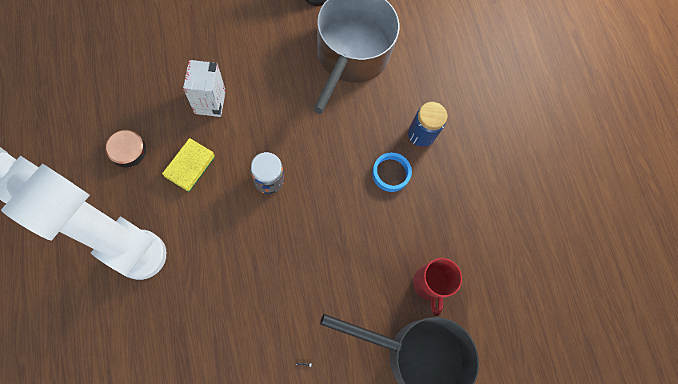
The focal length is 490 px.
(1) The pot at pixel (354, 39) closer than 0.6 metres to the lens? Format: JSON
Solution: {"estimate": false}
(2) Which one is deeper in the image, the spot at (226, 9) or the box at pixel (205, 88)? Format: JSON
Solution: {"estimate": "spot at (226, 9)"}
(3) Quick one: depth of the sponge at pixel (189, 165)? (Unit: meters) Format: JSON
Solution: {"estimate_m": 1.13}
(4) What depth does the camera see the spot at (621, 24) at? (Unit: meters) Format: JSON
Solution: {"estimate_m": 1.38}
(5) How far is the sponge at pixel (189, 165) from the box at pixel (205, 88)? (Unit: meters) Format: JSON
Solution: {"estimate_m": 0.18}
(6) Does the gap between the lens and the spot at (580, 182) exceed 2 metres? Format: JSON
Solution: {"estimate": false}
